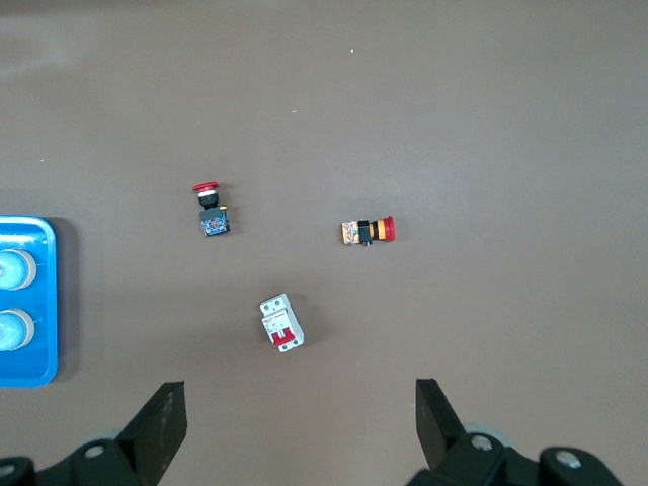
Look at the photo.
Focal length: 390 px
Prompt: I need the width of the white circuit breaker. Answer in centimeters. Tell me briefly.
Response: Something like 4.6cm.

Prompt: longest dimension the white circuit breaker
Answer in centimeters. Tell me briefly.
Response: I'd guess 7.7cm.

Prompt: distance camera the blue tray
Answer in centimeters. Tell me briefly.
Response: The blue tray sits about 62.3cm away.

